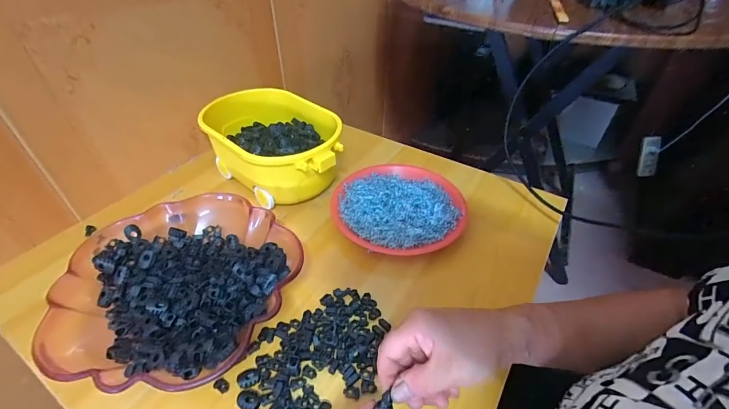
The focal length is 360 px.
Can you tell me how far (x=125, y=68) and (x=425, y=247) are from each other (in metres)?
0.547

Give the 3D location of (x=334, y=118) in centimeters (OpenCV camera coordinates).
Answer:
(-4.8, -13.7, 56.5)

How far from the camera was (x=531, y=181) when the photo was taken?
1.431 metres

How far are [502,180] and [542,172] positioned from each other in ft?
3.108

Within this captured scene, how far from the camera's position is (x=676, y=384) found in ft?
0.661

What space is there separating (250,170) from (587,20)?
0.588m

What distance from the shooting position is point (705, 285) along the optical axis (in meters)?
0.260

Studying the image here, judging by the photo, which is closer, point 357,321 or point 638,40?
point 357,321

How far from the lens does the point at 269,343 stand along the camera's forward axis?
1.277 feet

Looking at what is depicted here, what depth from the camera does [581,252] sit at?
1130mm

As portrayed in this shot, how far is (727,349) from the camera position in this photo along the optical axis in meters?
0.194

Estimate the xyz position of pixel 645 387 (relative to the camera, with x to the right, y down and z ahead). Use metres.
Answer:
(0.168, 0.110, 0.213)

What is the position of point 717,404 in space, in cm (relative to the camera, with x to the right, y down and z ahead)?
(17.8, 10.1, 17.9)

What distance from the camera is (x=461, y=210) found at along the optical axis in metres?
0.514

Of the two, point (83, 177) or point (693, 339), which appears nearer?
point (693, 339)

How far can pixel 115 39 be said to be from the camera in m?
0.548

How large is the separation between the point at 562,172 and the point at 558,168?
0.026 metres

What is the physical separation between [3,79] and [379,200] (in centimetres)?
47.1

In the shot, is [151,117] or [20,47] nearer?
[20,47]

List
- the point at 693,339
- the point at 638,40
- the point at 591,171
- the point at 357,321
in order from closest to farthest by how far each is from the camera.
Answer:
1. the point at 693,339
2. the point at 357,321
3. the point at 638,40
4. the point at 591,171

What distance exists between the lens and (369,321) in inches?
16.05

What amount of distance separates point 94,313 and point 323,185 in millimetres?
322

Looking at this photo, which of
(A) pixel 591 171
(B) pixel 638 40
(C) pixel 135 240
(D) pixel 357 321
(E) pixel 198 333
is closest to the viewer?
(E) pixel 198 333
